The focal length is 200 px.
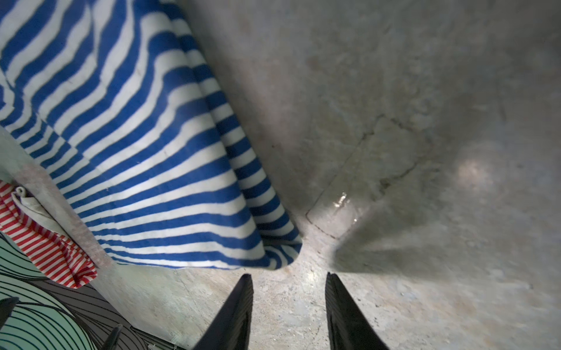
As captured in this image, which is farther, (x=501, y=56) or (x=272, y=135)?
(x=272, y=135)

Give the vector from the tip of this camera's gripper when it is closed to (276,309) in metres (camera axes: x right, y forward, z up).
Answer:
(-0.007, 0.052, -0.046)

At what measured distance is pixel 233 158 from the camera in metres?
0.08

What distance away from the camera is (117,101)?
0.08 m

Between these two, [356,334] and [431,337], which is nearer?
[356,334]

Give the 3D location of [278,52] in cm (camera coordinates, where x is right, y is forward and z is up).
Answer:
(-0.3, 6.2, 3.5)

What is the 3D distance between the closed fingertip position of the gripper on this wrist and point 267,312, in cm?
8.4

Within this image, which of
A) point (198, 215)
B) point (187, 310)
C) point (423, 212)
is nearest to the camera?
point (423, 212)

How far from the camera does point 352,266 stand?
0.308 feet

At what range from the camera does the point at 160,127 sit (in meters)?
0.08

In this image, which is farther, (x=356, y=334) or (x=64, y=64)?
(x=64, y=64)

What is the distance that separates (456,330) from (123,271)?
36.7cm

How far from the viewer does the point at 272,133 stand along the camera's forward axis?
77 mm

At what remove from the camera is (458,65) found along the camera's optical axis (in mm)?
48

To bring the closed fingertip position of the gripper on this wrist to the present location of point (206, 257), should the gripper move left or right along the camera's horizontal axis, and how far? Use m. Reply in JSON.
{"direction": "left", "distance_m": 0.041}

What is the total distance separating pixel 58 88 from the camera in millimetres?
95

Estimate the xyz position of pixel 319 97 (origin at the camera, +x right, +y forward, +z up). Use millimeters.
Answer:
(10, 64, 23)

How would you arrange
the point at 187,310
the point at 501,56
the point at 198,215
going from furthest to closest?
the point at 187,310 → the point at 198,215 → the point at 501,56

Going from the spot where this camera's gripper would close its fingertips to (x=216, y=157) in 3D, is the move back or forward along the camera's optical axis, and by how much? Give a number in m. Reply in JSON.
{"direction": "back", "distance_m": 0.019}

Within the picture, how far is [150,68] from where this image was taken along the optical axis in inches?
2.62

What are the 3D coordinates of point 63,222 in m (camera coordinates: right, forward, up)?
(-0.325, 0.286, -0.068)

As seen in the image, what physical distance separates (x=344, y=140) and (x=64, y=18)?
113 millimetres

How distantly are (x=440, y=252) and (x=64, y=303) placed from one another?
730mm

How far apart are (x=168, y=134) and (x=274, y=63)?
49mm

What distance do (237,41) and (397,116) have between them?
0.181ft

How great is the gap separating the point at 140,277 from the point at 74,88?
0.25 m

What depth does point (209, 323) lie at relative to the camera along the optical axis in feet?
0.22
